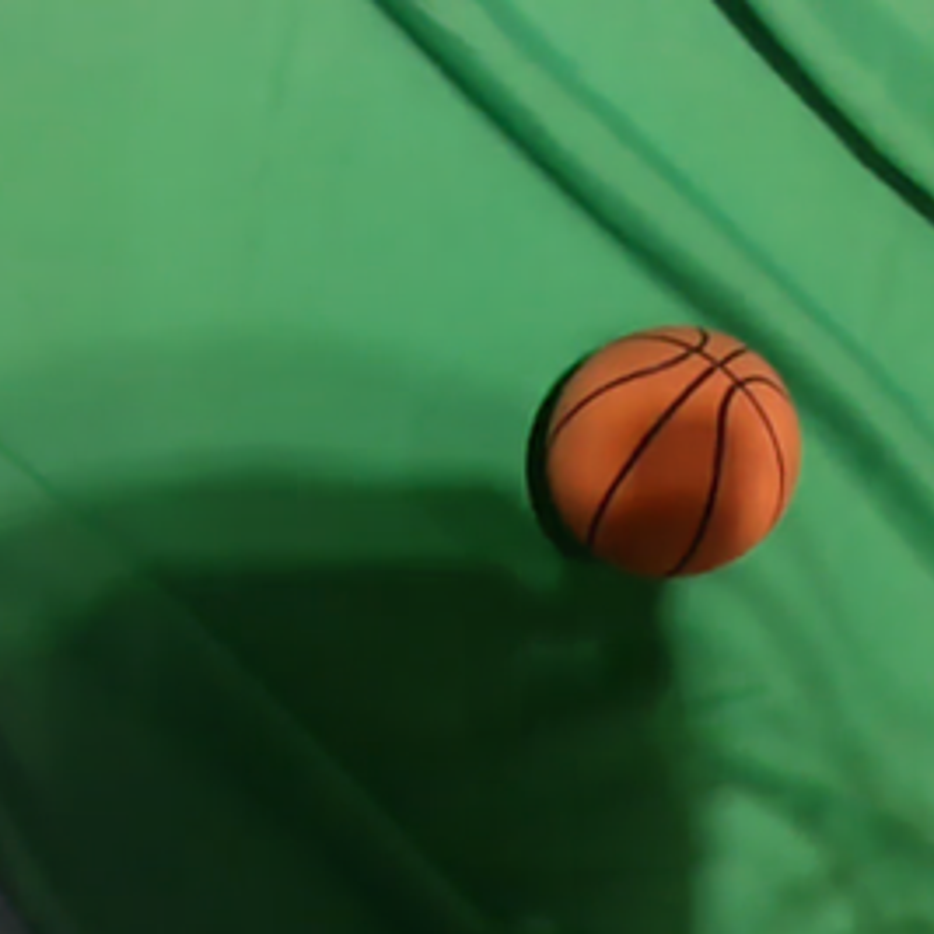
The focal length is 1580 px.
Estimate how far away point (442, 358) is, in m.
0.397
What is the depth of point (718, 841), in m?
0.437
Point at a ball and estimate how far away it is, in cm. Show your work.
Pixel: (669, 421)
Edges: (536, 453), (799, 453)
Apparent size = 799 - 536 = 263 px
Physical size ≈ 6.1 cm
Depth = focal length × physical size / apparent size = 1580 × 6.1 / 263 = 36.6 cm
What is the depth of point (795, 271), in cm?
40.1
